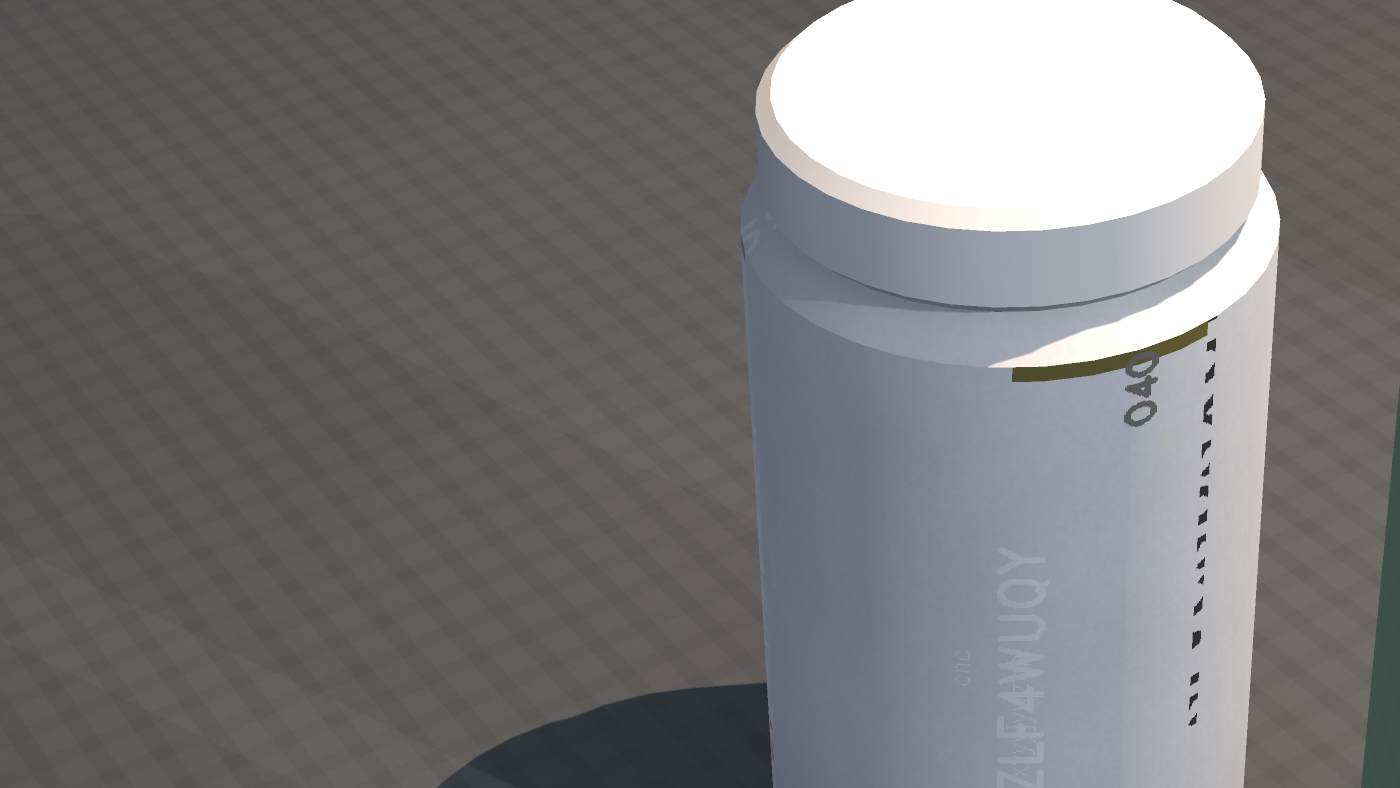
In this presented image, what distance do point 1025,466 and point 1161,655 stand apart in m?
0.041

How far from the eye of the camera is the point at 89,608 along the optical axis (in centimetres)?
51.4

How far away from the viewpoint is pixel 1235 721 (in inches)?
16.73

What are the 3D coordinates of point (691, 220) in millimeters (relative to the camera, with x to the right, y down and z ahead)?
(-2, -35, 604)

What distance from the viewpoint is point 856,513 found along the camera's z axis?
39.0 centimetres

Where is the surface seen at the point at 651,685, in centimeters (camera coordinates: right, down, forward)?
(-0.8, 4.8, 48.9)

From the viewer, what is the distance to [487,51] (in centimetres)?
66.7

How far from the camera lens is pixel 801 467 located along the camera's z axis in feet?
1.294

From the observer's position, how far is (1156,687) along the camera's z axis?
40.3cm

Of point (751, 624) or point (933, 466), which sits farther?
point (751, 624)

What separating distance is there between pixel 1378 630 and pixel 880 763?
0.416 feet

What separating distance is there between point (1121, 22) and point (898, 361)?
60 mm

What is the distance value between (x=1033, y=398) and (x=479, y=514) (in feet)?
0.589

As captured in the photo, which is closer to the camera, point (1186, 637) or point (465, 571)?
point (1186, 637)

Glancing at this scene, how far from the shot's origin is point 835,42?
1.296 feet

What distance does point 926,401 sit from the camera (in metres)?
0.373

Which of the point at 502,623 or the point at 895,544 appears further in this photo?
the point at 502,623

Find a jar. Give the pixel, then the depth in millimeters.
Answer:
[1009, 394], 369 millimeters
